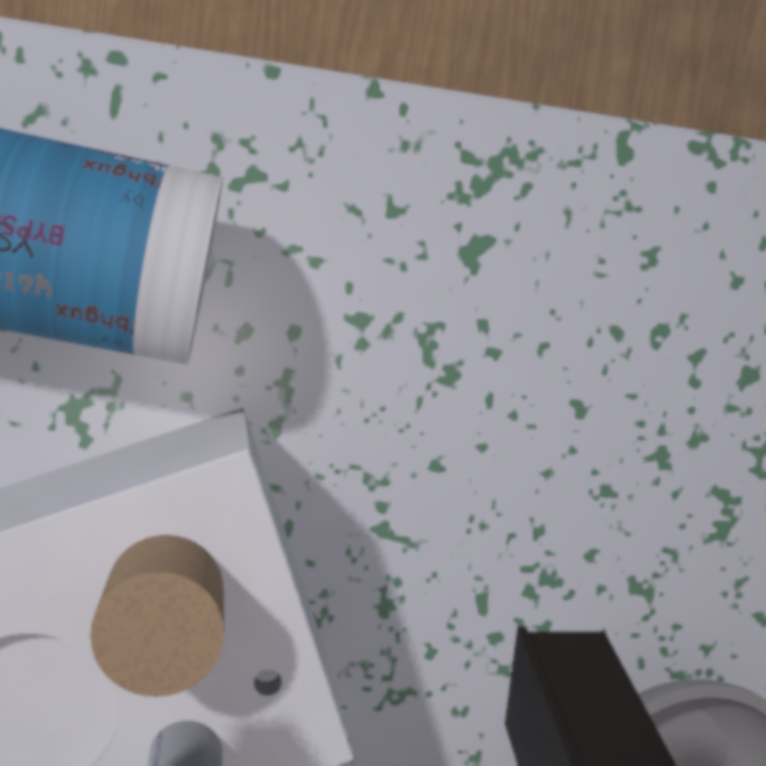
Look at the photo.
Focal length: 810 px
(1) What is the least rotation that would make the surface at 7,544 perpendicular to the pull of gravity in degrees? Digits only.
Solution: 0
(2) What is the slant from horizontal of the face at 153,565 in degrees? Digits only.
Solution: 89
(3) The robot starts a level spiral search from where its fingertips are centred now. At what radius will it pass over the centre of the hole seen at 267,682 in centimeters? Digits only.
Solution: 4
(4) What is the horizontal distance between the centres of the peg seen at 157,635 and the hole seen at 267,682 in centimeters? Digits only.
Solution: 4
